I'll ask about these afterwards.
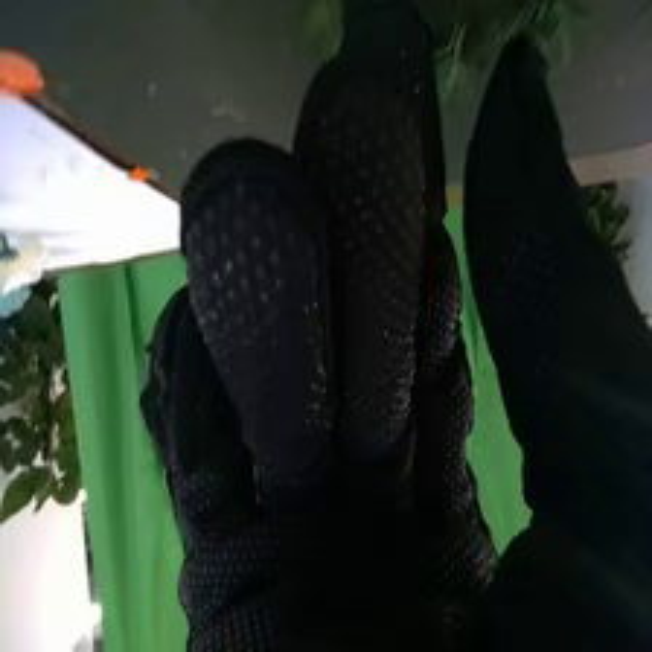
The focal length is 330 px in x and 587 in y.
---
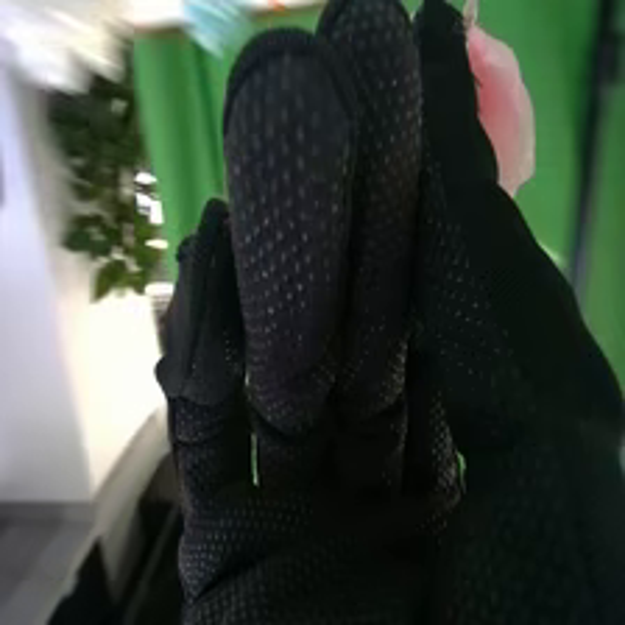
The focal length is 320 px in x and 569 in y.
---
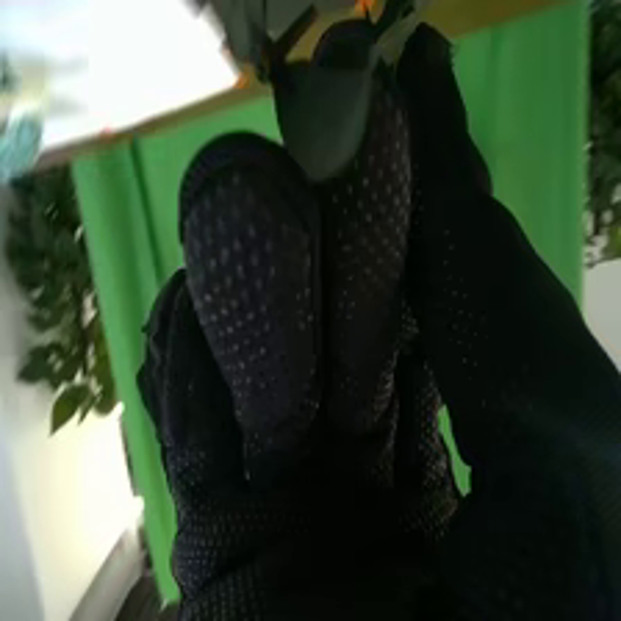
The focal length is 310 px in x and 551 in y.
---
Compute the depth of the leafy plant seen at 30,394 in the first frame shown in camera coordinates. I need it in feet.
8.1 ft.
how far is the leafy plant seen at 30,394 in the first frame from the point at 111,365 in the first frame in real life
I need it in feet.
6.0 ft.
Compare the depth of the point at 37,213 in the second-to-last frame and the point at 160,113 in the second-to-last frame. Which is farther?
The point at 37,213 in the second-to-last frame.
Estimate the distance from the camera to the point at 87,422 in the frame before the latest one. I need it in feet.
9.2 ft.
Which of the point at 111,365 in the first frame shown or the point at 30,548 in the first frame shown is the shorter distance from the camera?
The point at 111,365 in the first frame shown.
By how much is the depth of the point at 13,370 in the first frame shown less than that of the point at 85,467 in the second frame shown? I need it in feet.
1.4 ft.
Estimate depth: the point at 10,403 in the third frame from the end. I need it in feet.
7.9 ft.
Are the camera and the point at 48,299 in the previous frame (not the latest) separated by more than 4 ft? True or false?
True.
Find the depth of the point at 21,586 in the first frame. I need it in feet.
8.6 ft.
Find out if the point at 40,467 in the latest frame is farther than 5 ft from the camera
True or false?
True.
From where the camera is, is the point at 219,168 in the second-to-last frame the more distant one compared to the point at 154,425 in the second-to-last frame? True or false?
False.
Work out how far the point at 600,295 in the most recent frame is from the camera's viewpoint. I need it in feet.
7.9 ft.
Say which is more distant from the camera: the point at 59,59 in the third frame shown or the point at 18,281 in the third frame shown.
The point at 18,281 in the third frame shown.
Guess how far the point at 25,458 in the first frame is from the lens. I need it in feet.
8.1 ft.
